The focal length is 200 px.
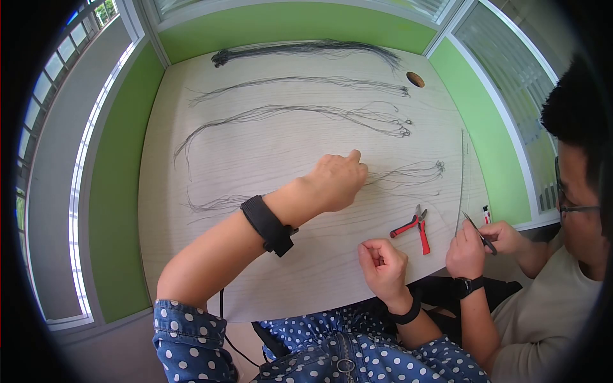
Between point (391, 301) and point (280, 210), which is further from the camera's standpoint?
point (391, 301)

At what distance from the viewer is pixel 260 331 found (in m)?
0.418

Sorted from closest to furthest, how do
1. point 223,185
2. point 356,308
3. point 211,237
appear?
1. point 211,237
2. point 223,185
3. point 356,308

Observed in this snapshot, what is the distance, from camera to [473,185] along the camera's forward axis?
37.4cm

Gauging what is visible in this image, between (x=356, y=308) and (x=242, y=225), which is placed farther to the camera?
(x=356, y=308)

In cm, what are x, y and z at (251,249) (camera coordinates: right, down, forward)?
(-6.4, 5.5, 17.7)

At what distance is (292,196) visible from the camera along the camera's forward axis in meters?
0.201

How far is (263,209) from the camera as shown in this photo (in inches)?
7.30

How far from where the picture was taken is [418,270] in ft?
1.016

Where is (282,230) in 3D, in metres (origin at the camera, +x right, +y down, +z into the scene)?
(-0.035, 0.038, 0.193)

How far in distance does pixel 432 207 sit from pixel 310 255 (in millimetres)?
253

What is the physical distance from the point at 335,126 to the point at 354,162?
0.127 m

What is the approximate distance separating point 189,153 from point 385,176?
359 mm

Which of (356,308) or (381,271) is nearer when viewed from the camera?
(381,271)

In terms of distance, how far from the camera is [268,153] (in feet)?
1.035

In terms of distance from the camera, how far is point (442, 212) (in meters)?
0.343

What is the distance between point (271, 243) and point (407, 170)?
288 millimetres

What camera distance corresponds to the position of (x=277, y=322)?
1.343 ft

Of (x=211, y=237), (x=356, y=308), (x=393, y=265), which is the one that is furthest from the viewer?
(x=356, y=308)

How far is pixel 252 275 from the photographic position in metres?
0.269

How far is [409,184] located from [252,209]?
289mm

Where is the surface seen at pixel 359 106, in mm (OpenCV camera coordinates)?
(85, -174, 366)

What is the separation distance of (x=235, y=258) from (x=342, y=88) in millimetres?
370
